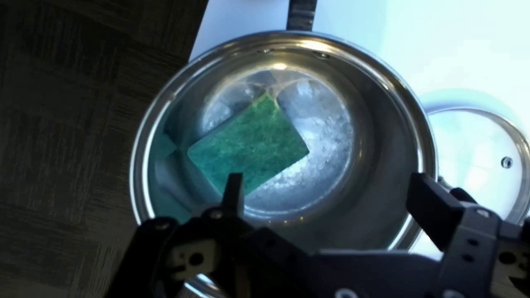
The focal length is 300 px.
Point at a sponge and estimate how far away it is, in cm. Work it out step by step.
Pixel: (251, 144)
Opposite edges: (208, 179), (289, 121)
Size in pixels = sqrt((289 - 208)^2 + (179 - 121)^2) = 100 px
Actual size ≈ 8.3 cm
Distance from the camera = focal length * actual size / size in pixels = 300 * 8.3 / 100 = 24.9 cm
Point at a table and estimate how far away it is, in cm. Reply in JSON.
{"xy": [414, 49], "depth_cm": 25.2}
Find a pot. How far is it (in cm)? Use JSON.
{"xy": [385, 133], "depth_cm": 22.4}
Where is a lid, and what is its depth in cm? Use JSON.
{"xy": [475, 153], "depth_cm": 28.0}
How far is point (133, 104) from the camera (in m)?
0.850
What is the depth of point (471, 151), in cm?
28.0
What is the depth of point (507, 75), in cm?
26.0
